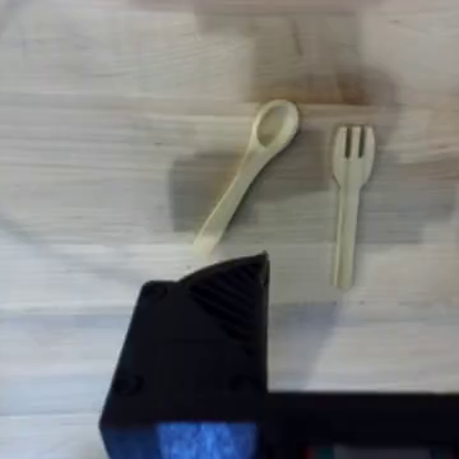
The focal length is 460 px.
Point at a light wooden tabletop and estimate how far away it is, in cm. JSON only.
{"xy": [19, 318], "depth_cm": 30.8}
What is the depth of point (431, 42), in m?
0.273
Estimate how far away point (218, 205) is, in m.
0.292
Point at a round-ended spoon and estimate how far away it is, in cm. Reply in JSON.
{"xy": [247, 171], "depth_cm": 28.5}
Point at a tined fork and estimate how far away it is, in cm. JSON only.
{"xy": [348, 203], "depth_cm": 30.5}
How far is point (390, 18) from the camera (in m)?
0.265
